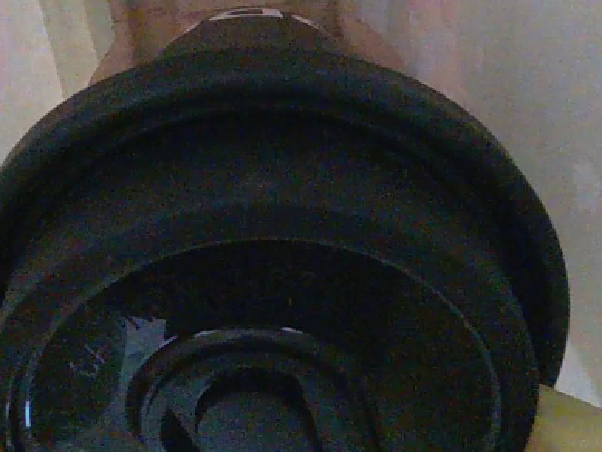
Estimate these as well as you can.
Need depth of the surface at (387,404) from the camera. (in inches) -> 3 inches
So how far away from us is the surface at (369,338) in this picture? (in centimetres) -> 7 centimetres
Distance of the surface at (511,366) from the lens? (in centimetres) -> 8 centimetres
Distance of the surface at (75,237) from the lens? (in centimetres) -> 7 centimetres
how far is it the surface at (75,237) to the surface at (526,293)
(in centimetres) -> 7 centimetres
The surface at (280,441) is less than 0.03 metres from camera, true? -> no
